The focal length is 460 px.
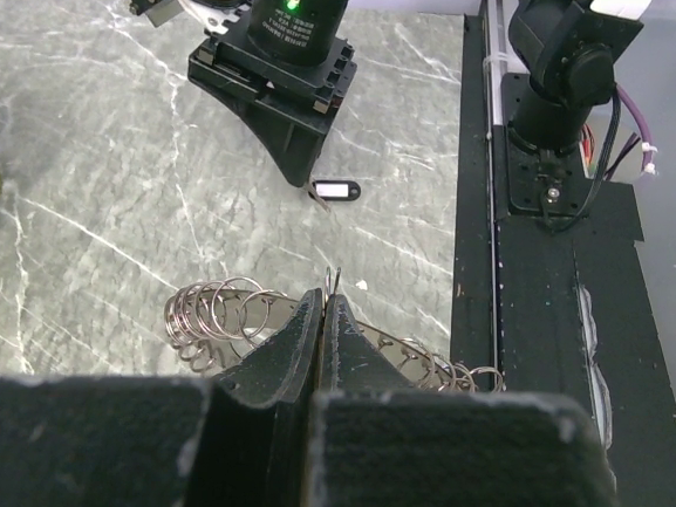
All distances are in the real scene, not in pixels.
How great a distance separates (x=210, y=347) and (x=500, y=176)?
0.298 metres

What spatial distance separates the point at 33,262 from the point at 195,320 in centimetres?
16.6

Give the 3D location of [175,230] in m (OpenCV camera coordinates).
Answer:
(-0.145, -0.021, 0.411)

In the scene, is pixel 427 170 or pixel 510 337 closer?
pixel 510 337

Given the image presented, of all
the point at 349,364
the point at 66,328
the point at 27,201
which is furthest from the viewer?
the point at 27,201

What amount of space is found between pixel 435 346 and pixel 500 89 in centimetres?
31.1

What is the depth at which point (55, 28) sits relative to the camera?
0.605 metres

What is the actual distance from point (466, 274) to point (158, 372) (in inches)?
9.90

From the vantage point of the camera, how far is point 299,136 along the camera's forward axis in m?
0.334

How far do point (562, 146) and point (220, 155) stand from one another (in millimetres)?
330

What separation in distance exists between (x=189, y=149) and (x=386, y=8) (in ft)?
1.231

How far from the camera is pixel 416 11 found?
644mm

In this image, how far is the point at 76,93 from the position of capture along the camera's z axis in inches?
20.75

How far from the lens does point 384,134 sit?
472mm

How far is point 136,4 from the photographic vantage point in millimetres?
308

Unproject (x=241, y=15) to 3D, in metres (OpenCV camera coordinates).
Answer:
(-0.064, -0.160, 0.306)

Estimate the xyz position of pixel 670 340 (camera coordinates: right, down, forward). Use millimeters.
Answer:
(247, 64, 333)

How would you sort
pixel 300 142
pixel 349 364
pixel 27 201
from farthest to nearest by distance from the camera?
pixel 27 201, pixel 300 142, pixel 349 364

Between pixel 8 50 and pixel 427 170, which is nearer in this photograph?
pixel 427 170

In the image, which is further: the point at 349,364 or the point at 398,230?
the point at 398,230

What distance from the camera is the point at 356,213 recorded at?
1.359 ft

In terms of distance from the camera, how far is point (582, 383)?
31.8cm

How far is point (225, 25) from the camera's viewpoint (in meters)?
0.298
